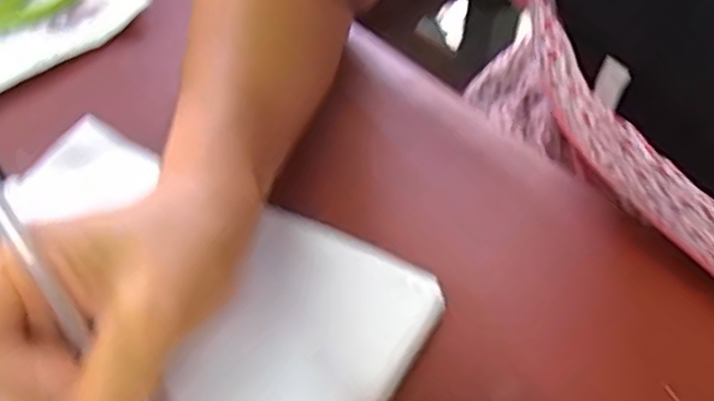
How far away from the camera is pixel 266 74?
14.22 inches

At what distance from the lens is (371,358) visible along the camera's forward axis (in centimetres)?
29.0

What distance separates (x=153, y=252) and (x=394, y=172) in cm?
18.6

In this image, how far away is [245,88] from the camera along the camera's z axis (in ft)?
1.12

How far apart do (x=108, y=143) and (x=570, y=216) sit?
0.845 feet

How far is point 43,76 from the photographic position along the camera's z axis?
422 millimetres

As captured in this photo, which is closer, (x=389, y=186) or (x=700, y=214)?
(x=700, y=214)

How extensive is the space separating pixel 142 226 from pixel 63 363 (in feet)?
0.17

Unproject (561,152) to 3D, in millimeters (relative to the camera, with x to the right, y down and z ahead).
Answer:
(118, -28, 427)

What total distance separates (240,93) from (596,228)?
0.21 m

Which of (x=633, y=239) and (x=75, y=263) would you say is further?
(x=633, y=239)

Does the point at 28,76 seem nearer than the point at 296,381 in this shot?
No

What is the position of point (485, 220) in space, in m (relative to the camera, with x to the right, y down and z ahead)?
(0.069, 0.011, 0.395)

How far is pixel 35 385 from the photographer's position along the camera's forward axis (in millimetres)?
211

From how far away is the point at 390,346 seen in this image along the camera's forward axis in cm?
29.3

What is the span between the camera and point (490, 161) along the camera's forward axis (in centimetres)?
42.8

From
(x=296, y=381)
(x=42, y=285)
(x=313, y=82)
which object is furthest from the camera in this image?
(x=313, y=82)

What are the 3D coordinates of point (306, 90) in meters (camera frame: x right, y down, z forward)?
(-0.027, -0.059, 0.380)

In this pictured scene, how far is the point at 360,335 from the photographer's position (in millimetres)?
295

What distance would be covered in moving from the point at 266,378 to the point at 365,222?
0.11 meters

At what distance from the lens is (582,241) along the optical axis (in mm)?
398

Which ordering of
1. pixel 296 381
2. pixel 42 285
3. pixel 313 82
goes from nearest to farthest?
pixel 42 285 < pixel 296 381 < pixel 313 82

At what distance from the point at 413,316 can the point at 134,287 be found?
126 mm
